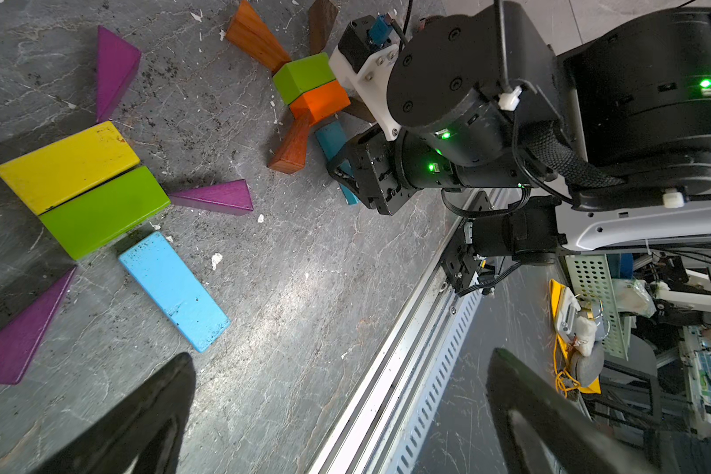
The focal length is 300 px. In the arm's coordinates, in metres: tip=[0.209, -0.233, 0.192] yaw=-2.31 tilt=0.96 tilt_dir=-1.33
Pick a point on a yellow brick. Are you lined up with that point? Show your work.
Yellow brick: at (65, 168)
Going straight down, the gripper lands at: (204, 328)
Offset right in the picture ≈ -0.092 m
Offset up in the picture ≈ 0.089 m
Picture right, in the arm's axes = (cos(yaw), sin(yaw)) = (cos(-2.31), sin(-2.31)) = (-0.674, -0.739)
Picture up, in the arm's axes = (-sin(yaw), cos(yaw)) = (0.739, -0.674)
Move = offset right * picture right + offset up * picture up = -0.092 * (-0.674, -0.739) + 0.089 * (0.739, -0.674) = (0.128, 0.008) m
Target = tip + move = (0.209, -0.233) + (0.128, 0.008) = (0.337, -0.225) m
Distance to move = sqrt(0.128^2 + 0.008^2) = 0.128 m
Lined up (within 0.02 m)? 0.128 >= 0.02, so no
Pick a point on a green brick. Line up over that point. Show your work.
Green brick: at (94, 218)
Going straight down, the gripper lands at: (204, 328)
Offset right in the picture ≈ -0.075 m
Offset up in the picture ≈ 0.064 m
Picture right, in the arm's axes = (cos(yaw), sin(yaw)) = (cos(-2.31), sin(-2.31)) = (-0.674, -0.739)
Picture up, in the arm's axes = (-sin(yaw), cos(yaw)) = (0.739, -0.674)
Move = offset right * picture right + offset up * picture up = -0.075 * (-0.674, -0.739) + 0.064 * (0.739, -0.674) = (0.098, 0.012) m
Target = tip + move = (0.209, -0.233) + (0.098, 0.012) = (0.307, -0.221) m
Distance to move = sqrt(0.098^2 + 0.012^2) = 0.099 m
Already lined up (within 0.02 m)? 0.099 >= 0.02, so no
